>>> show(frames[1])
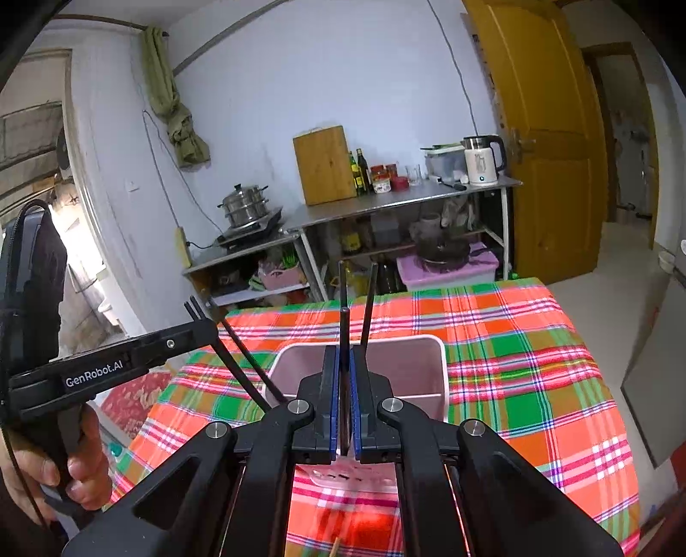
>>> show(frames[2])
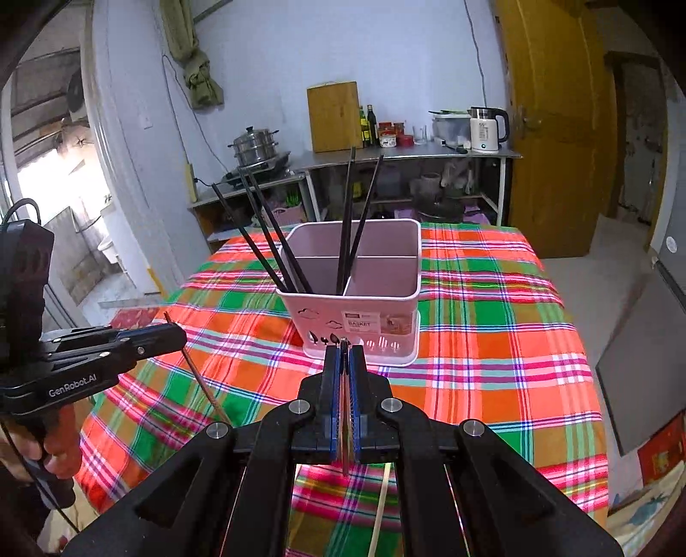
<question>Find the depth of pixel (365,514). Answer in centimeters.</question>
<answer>roughly 17.4 centimetres</answer>
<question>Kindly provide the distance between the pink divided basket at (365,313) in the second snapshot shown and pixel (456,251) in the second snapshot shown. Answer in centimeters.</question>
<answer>roughly 29.2 centimetres</answer>
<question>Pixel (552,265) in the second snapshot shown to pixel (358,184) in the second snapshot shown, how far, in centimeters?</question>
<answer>roughly 142.3 centimetres</answer>
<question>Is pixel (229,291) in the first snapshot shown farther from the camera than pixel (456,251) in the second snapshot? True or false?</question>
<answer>true</answer>
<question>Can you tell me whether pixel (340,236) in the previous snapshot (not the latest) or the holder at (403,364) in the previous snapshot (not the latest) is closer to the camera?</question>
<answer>the holder at (403,364) in the previous snapshot (not the latest)</answer>
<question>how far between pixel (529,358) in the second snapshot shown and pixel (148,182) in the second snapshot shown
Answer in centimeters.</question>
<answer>roughly 158.5 centimetres</answer>
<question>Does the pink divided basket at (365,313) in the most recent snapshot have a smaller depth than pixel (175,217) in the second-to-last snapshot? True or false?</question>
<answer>true</answer>
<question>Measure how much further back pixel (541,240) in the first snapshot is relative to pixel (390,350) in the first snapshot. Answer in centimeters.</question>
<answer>roughly 97.9 centimetres</answer>
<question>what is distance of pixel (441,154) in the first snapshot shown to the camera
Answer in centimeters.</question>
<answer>roughly 118.3 centimetres</answer>
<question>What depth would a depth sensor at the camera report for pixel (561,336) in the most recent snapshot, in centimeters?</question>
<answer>roughly 25.4 centimetres</answer>
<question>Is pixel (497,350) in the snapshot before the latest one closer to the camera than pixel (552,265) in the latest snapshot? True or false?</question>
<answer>true</answer>
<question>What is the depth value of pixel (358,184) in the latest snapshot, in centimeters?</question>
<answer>roughly 154.9 centimetres</answer>
